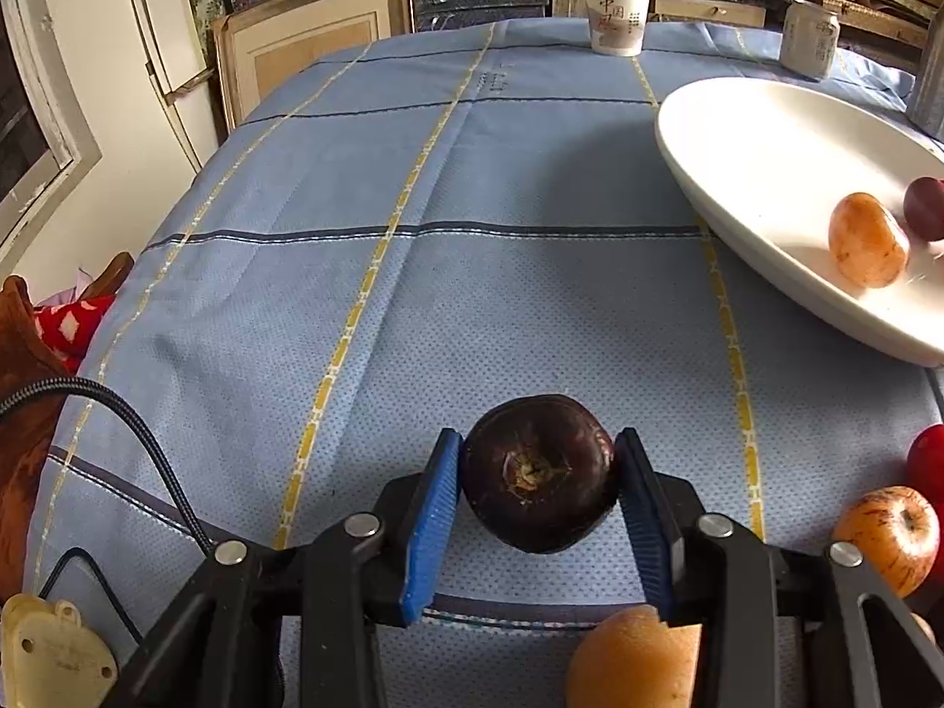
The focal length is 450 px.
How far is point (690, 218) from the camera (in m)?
0.214
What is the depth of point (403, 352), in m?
0.170
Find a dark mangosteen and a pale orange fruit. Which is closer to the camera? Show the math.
Dark mangosteen: pixel (537, 474), depth ≈ 10.7 cm
Pale orange fruit: pixel (631, 685), depth ≈ 7.5 cm
Comparison: 7.5 < 10.7
Closer: pale orange fruit
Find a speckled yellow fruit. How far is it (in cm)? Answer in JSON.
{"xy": [868, 241], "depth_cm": 14.7}
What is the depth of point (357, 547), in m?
0.070
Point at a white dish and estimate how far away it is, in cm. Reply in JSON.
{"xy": [762, 143], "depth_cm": 25.0}
